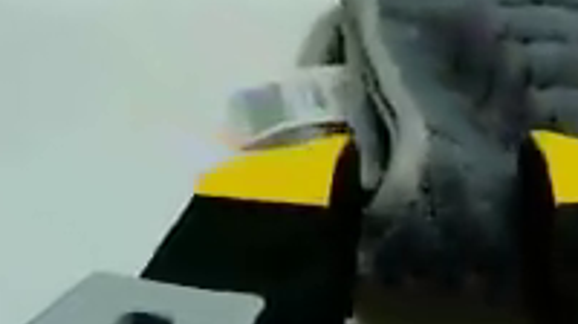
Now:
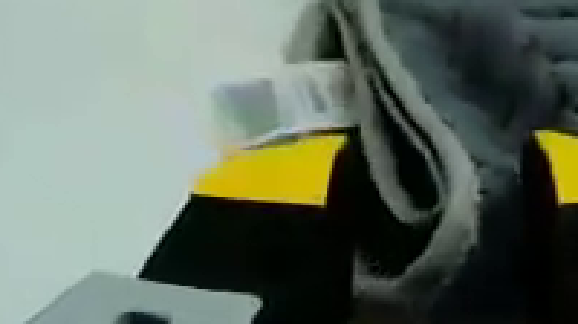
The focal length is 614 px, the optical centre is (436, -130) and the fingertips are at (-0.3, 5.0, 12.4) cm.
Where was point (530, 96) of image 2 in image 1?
[503, 78]
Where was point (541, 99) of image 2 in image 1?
[511, 79]
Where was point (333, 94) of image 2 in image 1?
[335, 93]
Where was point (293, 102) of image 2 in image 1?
[297, 101]
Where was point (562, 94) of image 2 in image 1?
[527, 72]
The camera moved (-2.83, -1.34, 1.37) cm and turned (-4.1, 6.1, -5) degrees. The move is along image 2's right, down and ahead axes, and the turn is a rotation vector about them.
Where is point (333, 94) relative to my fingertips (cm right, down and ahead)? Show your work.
In image 1: (335, 93)
Lens distortion: large, but it mostly cancels out here
With the camera's turn undone = (335, 93) rotated by (4.1, -6.1, 5) degrees = (252, 37)
Parallax in x = 252 − 333 = -81 px
Pixels from centre = 252 − 436 = -184 px
Depth = (focal length × move right − pixels from centre × move ahead) ÷ parallax = (614 × (-2.83) − (-184) × 1.37) ÷ (-81) = (-1737.62 − (-252.08)) ÷ (-81) = -1485.54 ÷ (-81) = 18.3 cm
Right of the camera ≈ -3.3 cm
Down from the camera ≈ 7.1 cm
Offset = (right, down, depth) − fingertips = (-3.3, 7.1, 18.3) − (-0.3, 5.0, 12.4) = (-3.0, 2.1, 5.9) cm
If I closed now, would that point be between the fingertips? no
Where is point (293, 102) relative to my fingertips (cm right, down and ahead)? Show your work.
In image 1: (297, 101)
Lens distortion: large, but it mostly cancels out here
With the camera's turn undone = (297, 101) rotated by (4.1, -6.1, 5) degrees = (212, 43)
Parallax in x = 212 − 293 = -81 px
Pixels from centre = 212 − 436 = -224 px
Depth = (focal length × move right − pixels from centre × move ahead) ÷ parallax = (614 × (-2.83) − (-224) × 1.37) ÷ (-81) = (-1737.62 − (-306.88)) ÷ (-81) = -1430.74 ÷ (-81) = 17.7 cm
Right of the camera ≈ -4.4 cm
Down from the camera ≈ 7.2 cm
Offset = (right, down, depth) − fingertips = (-4.4, 7.2, 17.7) − (-0.3, 5.0, 12.4) = (-4.1, 2.2, 5.3) cm
If I closed now, would that point be between the fingertips? no
